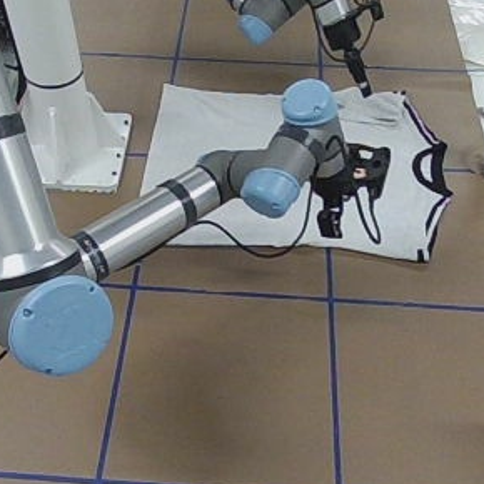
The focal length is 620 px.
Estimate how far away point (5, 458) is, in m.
1.05
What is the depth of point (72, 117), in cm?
134.6
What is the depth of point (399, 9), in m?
1.87
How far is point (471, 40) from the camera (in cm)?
194.4
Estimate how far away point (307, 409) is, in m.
1.10
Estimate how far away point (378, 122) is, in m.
1.58
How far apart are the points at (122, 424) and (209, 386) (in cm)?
16.9
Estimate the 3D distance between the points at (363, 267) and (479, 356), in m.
0.29
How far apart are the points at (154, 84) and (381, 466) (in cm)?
114.8
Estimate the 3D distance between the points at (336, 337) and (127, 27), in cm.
117.2
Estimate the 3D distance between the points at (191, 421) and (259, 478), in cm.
15.5
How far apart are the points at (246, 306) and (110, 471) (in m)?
0.41
